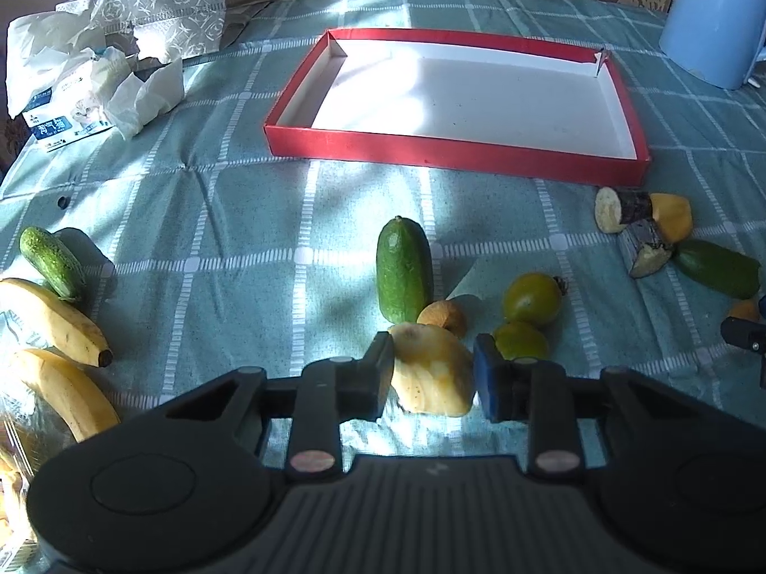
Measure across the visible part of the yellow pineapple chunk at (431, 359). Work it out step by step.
True span ≈ 3.2 cm
Opposite edges: (430, 324), (433, 415)
Span in the image = sqrt((433 - 430)^2 + (415 - 324)^2) = 91 px
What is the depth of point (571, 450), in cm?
6.3
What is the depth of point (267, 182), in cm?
31.5
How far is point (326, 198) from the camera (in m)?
0.309
